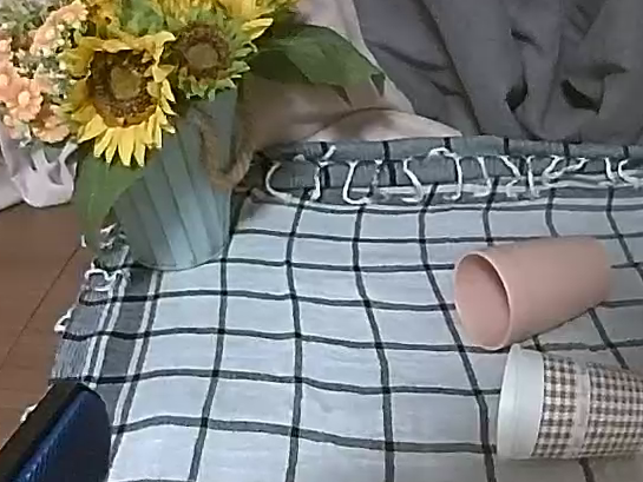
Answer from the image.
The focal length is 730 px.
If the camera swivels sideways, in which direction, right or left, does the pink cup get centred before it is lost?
right
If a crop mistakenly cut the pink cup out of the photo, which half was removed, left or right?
right
